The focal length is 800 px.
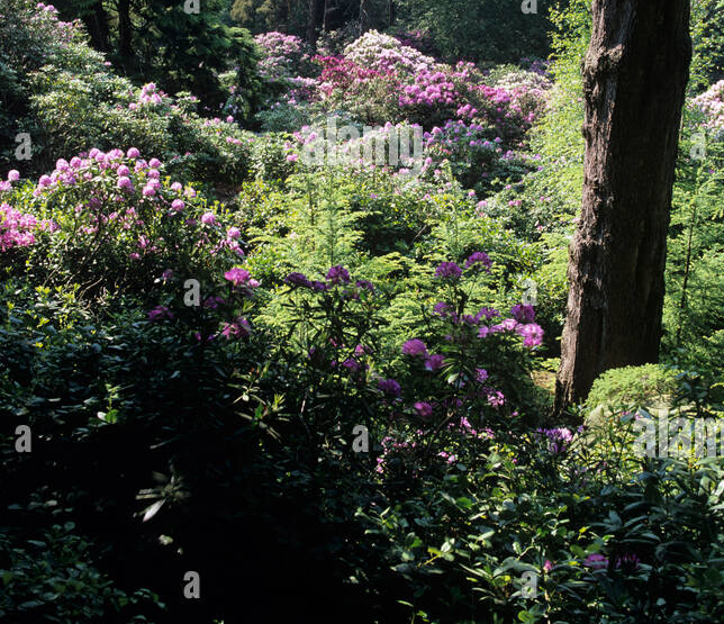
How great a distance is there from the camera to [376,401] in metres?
3.67

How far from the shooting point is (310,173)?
8537 millimetres

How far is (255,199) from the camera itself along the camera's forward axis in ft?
28.1

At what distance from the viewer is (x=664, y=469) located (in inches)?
117

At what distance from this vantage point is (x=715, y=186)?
22.2 ft

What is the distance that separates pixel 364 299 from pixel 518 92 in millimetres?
12166

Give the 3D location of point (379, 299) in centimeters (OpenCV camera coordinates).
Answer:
(9, -8, 440)

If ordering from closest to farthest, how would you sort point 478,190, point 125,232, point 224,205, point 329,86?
point 125,232 < point 224,205 < point 478,190 < point 329,86

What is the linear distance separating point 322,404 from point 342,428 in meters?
0.14

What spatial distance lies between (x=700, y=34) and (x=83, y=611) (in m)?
9.24

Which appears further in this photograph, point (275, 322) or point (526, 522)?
point (275, 322)

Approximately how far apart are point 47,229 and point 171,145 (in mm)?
3448

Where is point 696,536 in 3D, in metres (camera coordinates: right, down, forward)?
(1.01, 0.66, 2.53)

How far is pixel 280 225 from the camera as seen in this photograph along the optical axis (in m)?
7.05

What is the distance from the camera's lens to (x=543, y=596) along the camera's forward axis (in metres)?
2.53

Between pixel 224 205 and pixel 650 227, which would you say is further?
pixel 224 205

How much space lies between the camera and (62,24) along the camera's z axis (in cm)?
1177

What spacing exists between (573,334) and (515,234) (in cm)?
395

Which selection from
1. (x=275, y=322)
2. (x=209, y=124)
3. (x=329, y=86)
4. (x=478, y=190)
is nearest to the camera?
(x=275, y=322)

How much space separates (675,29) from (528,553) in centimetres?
282

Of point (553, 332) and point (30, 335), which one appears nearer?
point (30, 335)

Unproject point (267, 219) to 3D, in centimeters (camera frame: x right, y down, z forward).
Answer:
(-94, -93, 790)

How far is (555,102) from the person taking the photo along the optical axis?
30.8ft
